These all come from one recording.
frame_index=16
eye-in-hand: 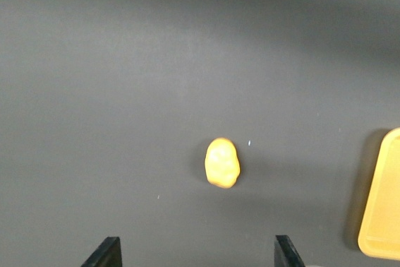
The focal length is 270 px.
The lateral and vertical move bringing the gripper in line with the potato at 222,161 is 2.2 centimeters to the right and 1.2 centimeters up.
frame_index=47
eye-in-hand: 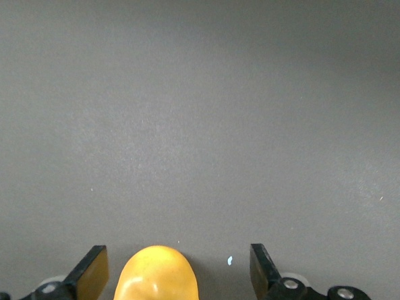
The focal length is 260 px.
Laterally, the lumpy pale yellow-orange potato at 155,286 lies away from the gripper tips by 1.5 centimeters to the left.
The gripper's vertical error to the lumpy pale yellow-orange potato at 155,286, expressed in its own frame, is 1.4 centimeters down.
